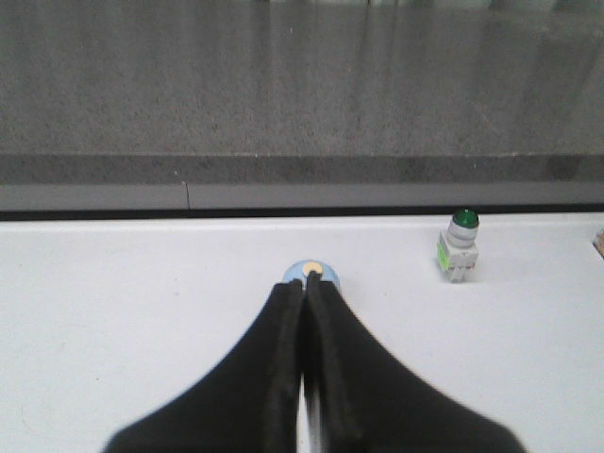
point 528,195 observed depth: 579 mm.
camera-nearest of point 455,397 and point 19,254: Point 455,397.
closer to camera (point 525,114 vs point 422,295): Point 422,295.
